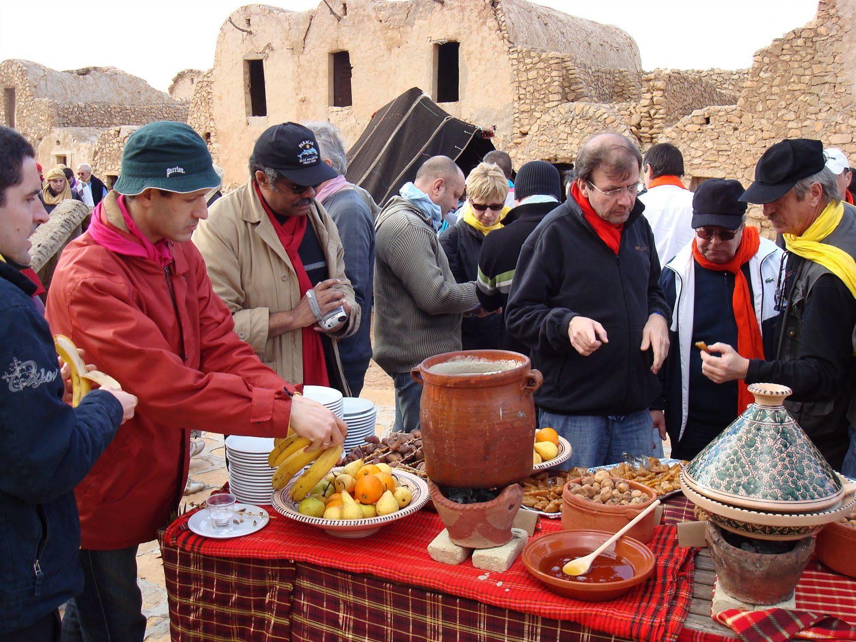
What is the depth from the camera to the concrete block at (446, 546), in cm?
204.1
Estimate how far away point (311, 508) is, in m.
2.223
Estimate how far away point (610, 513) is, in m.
2.125
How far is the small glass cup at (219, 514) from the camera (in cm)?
234.8
